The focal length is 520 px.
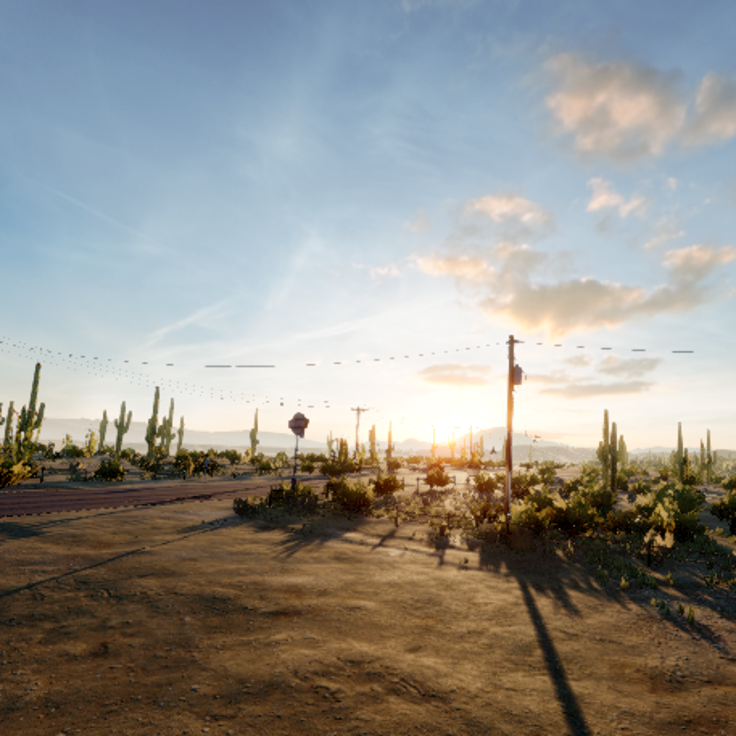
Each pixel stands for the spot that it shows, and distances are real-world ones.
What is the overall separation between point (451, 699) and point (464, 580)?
6.64 metres

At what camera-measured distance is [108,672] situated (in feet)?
24.8

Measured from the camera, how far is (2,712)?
6453mm

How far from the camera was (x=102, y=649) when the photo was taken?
27.3 feet

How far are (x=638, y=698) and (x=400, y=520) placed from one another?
49.0ft

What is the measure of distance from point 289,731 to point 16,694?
12.0 feet

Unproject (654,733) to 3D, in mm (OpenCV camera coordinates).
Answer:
(3673, 4726, 6032)

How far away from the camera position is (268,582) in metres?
12.2

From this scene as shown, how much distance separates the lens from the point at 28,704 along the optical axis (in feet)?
21.8

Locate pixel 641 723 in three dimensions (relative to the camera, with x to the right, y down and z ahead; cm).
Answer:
(363, 476, 625)

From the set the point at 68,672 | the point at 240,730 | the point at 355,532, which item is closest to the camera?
the point at 240,730

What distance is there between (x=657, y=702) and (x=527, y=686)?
1.85 meters

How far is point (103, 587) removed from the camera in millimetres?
11477

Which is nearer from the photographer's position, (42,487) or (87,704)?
(87,704)

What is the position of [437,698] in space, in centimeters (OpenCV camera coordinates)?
(99, 468, 689)

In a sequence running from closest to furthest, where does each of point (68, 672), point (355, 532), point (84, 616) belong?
point (68, 672) → point (84, 616) → point (355, 532)

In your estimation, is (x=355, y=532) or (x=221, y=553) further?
(x=355, y=532)

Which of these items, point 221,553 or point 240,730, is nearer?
point 240,730

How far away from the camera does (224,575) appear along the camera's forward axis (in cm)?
1257

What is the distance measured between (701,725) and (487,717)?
2.90m

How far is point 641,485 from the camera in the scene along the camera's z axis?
47.5 metres

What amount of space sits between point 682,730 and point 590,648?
277 cm

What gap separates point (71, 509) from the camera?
21308 mm
